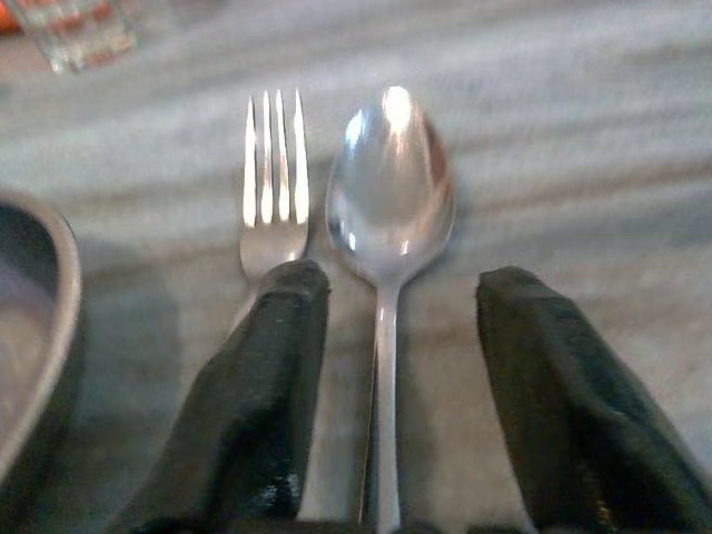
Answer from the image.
* **the point at (625, 122) distance from lens (cm):** 15.1
* **depth of the point at (512, 172) (cm):** 14.3
* **range to the silver metal fork seen at (272, 189) (cm):** 15.7
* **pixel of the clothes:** not in this picture
* **direct distance the point at (441, 92)–the silver metal spoon seen at (389, 200) (cm):** 6.9
